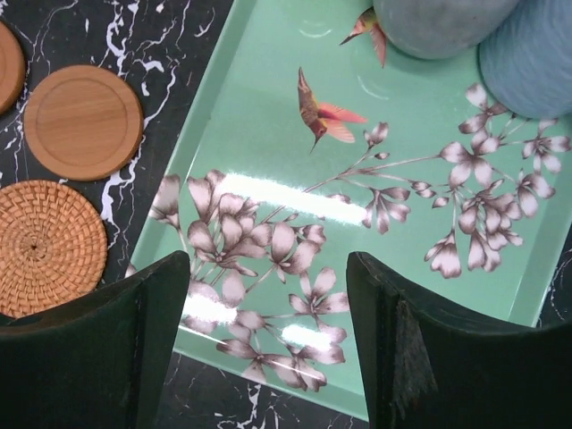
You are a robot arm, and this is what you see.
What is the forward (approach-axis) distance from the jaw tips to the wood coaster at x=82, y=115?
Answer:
Roughly 15.3 centimeters.
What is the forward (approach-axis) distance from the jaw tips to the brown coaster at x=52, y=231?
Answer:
Roughly 8.3 centimeters.
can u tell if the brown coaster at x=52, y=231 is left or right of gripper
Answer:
Left.
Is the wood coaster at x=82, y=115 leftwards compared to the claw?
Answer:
Yes.
